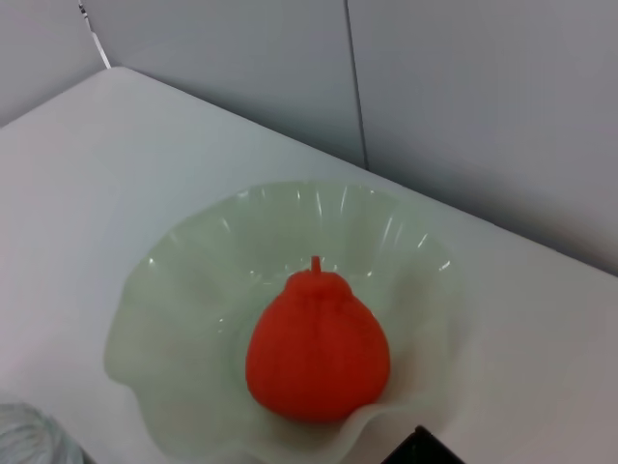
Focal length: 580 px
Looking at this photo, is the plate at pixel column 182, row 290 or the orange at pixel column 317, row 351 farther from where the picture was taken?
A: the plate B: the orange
A
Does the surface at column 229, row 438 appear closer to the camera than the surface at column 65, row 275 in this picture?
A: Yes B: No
A
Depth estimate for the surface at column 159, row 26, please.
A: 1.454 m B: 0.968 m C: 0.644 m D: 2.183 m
C
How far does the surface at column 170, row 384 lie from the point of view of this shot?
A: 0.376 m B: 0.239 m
A
